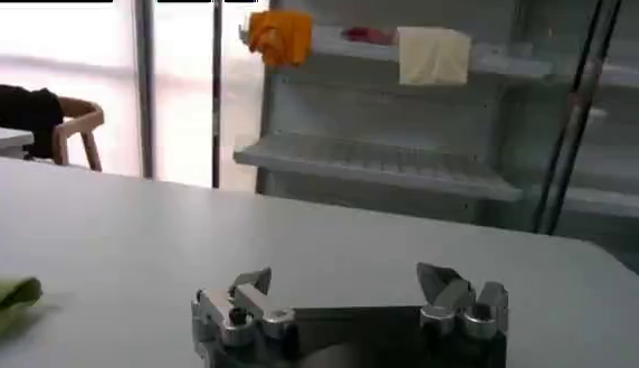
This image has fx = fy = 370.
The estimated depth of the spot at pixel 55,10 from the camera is 1.87 m.
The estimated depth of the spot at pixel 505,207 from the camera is 1.25 m.
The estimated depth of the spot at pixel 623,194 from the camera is 1.16 m.
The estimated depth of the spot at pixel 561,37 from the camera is 1.00 m.
